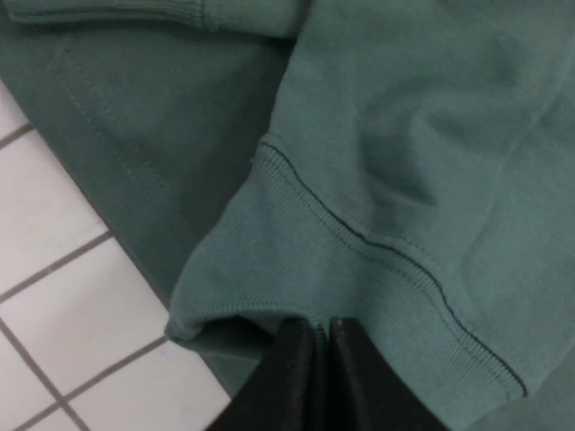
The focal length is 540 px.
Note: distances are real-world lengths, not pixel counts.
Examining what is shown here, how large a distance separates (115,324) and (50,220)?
3.8cm

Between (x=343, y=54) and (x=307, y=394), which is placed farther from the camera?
(x=343, y=54)

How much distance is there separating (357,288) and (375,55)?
6.9 cm

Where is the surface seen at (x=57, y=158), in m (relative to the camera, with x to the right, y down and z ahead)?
(-0.067, -0.017, 0.163)

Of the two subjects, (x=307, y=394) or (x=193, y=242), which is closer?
(x=307, y=394)

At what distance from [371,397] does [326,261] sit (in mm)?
59

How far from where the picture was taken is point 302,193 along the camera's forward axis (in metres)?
0.147

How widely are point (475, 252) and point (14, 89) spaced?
14.6 cm

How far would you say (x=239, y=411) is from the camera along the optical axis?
7.9 centimetres

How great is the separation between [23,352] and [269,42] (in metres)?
0.123

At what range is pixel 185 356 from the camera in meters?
0.181

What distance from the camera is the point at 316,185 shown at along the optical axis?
0.152 meters

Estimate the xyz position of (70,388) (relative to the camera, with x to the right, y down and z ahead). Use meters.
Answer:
(-0.070, 0.056, 0.179)

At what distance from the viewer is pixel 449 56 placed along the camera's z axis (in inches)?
6.31

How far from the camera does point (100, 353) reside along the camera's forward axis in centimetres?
17.8

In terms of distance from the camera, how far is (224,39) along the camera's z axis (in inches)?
6.20

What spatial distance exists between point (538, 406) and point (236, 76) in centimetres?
15.7

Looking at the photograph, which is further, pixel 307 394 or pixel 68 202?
pixel 68 202

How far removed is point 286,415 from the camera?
78 millimetres

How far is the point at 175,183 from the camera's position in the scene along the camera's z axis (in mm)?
163

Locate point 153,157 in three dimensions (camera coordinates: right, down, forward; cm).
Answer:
(-3.9, -1.7, 16.1)
